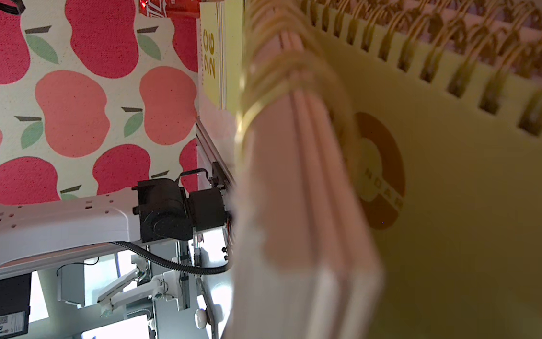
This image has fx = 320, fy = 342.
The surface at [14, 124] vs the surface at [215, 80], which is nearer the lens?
the surface at [215, 80]
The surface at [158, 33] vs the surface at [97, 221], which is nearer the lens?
the surface at [97, 221]
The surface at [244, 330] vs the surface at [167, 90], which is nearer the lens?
the surface at [244, 330]
